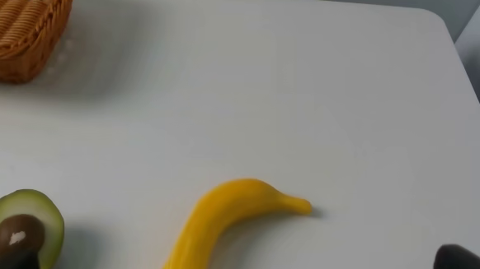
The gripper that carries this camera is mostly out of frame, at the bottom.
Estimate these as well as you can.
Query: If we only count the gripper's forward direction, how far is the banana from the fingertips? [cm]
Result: 25.5
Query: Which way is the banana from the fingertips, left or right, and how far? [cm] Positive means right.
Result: 1.9
